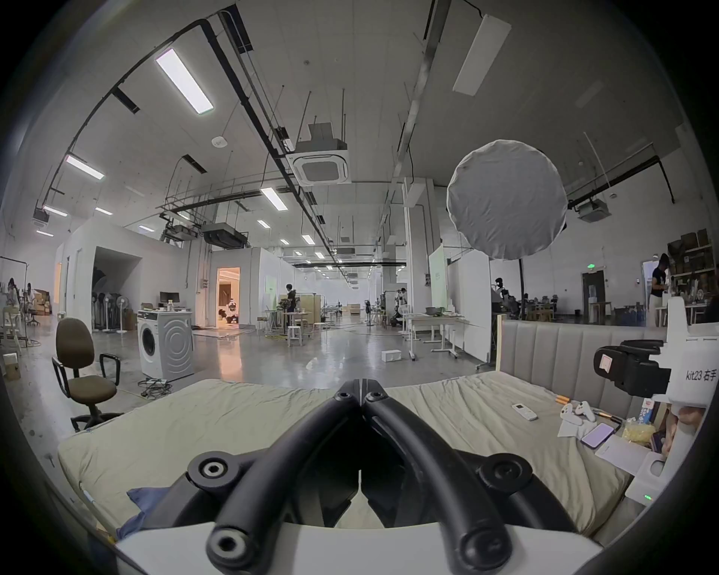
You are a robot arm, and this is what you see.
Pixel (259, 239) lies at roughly 7741 mm from the camera.
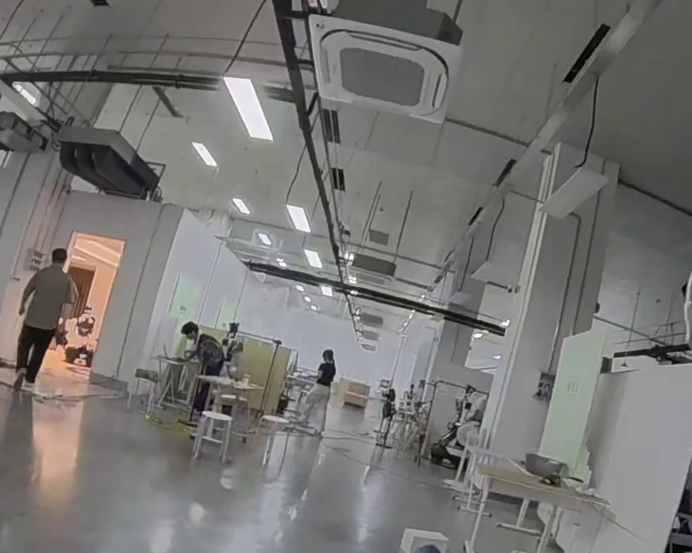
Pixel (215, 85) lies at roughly 4883 mm from the camera.
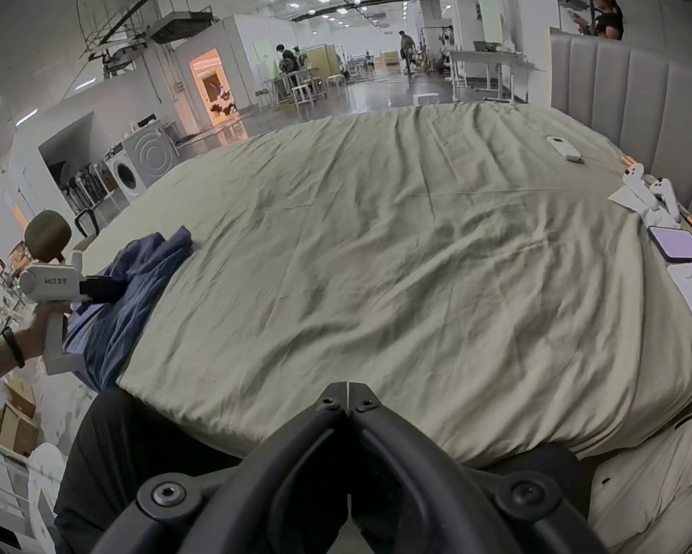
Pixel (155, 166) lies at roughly 2119 mm from the camera.
